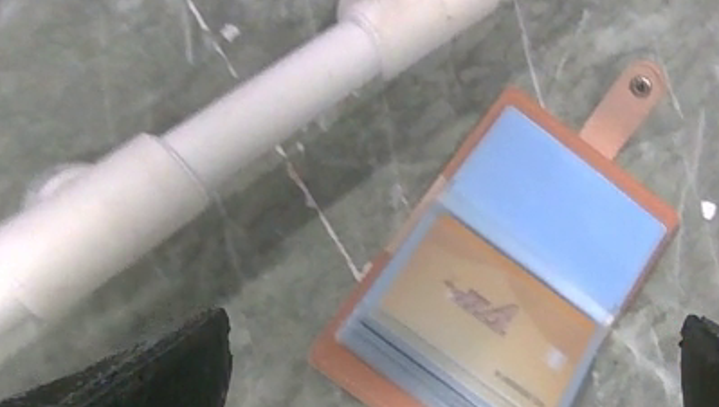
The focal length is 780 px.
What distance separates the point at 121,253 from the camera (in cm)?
26.9

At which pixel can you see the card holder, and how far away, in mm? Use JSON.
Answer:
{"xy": [435, 388], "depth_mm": 306}

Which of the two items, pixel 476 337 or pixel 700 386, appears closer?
pixel 700 386

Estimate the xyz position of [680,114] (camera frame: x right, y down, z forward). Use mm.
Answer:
(167, -47, 386)

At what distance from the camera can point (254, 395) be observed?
315 mm

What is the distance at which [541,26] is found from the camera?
1.273ft

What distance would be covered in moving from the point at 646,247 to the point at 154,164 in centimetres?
21.5

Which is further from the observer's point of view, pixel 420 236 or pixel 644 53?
pixel 644 53

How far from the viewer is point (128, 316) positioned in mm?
317

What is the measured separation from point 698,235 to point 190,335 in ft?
0.999

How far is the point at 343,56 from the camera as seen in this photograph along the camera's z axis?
0.300 metres

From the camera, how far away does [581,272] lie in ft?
1.107

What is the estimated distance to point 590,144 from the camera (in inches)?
14.22

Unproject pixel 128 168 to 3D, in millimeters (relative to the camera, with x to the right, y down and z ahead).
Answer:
(-74, -11, 270)

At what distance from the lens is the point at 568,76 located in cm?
38.2

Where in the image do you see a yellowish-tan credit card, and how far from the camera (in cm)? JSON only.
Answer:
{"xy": [487, 317], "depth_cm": 31.9}

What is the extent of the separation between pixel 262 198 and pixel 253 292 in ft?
0.132

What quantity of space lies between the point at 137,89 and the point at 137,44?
0.021 metres

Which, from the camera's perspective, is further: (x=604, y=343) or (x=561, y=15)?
(x=561, y=15)
